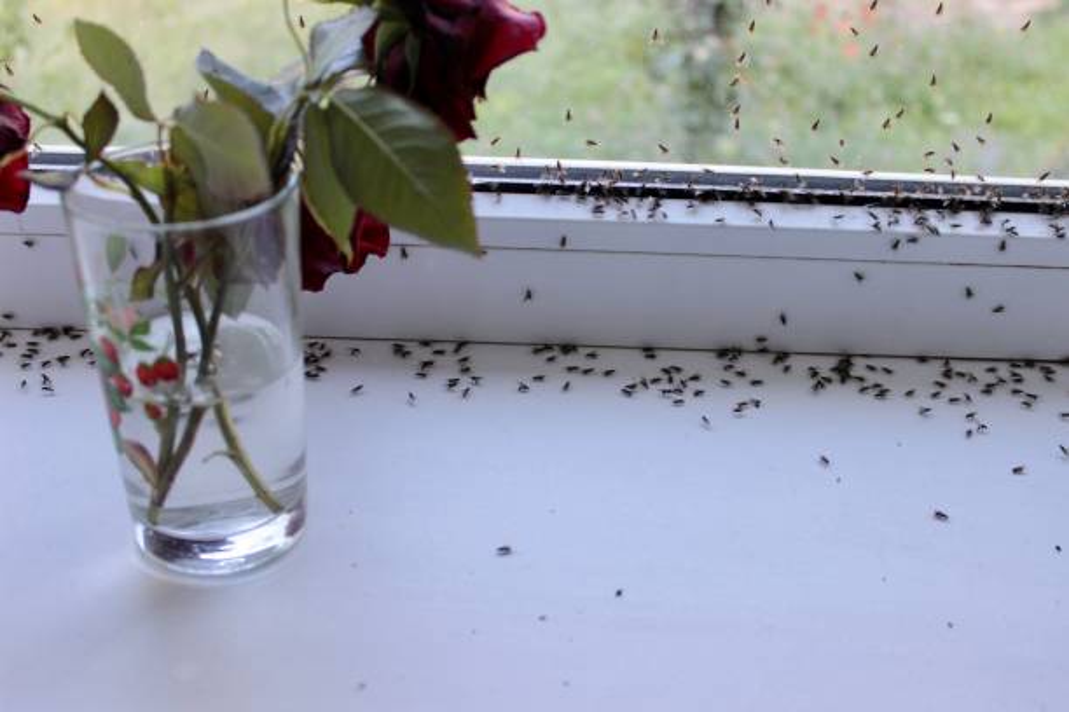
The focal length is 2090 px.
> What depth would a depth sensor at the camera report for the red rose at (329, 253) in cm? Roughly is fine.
Roughly 67 centimeters.
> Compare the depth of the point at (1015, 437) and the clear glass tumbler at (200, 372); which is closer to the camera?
The clear glass tumbler at (200, 372) sits closer.
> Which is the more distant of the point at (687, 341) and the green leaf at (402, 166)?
The more distant is the point at (687, 341).
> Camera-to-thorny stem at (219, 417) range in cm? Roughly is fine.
Close to 66 centimeters.
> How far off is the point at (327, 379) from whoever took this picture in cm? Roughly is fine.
I'd estimate 81 centimeters.
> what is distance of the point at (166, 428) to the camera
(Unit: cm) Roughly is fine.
66 centimeters from the camera.
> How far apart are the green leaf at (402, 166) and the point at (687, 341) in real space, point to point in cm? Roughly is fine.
About 28 centimeters, straight-line.
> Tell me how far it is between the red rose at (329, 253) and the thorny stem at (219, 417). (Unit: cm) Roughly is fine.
It comes to 6 centimeters.
